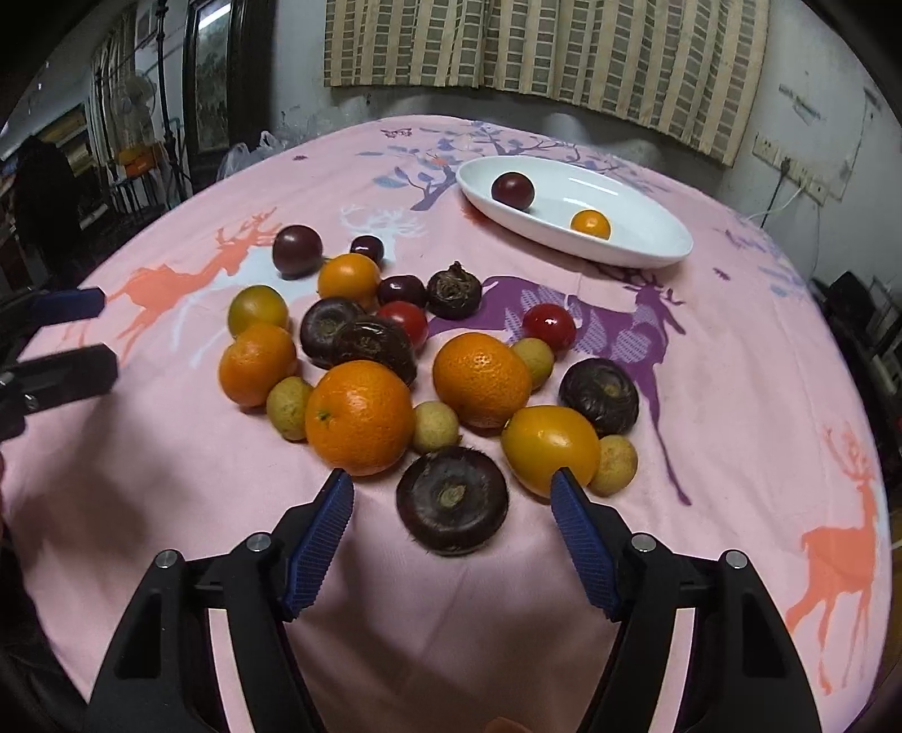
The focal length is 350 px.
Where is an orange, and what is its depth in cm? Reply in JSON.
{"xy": [358, 421], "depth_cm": 11.7}
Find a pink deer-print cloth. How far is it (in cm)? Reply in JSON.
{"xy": [170, 472], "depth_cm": 12.8}
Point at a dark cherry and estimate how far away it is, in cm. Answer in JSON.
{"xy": [512, 189], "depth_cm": 27.9}
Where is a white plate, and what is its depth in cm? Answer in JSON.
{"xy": [646, 235], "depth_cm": 31.4}
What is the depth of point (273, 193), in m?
0.325
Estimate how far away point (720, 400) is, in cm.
18.2
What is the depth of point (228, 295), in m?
0.214
